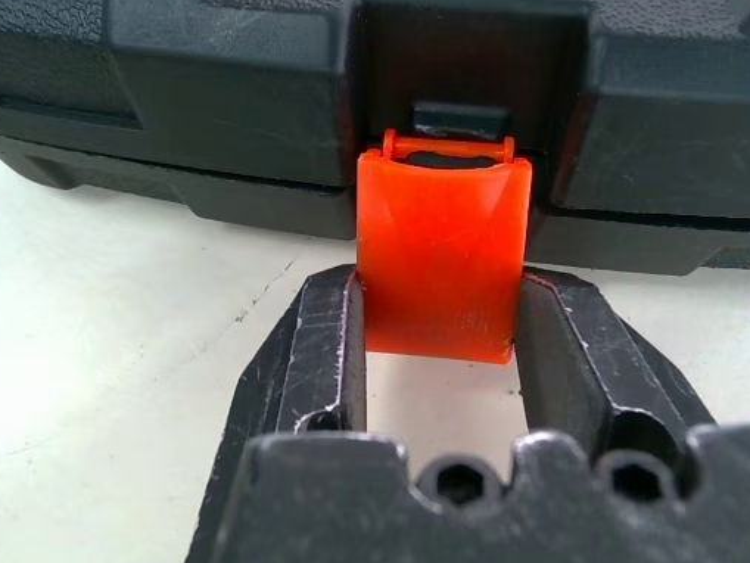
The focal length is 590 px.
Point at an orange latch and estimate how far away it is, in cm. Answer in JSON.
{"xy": [439, 232], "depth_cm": 8.9}
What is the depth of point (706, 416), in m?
0.06
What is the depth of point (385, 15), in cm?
8.7
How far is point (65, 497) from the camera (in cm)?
11.2
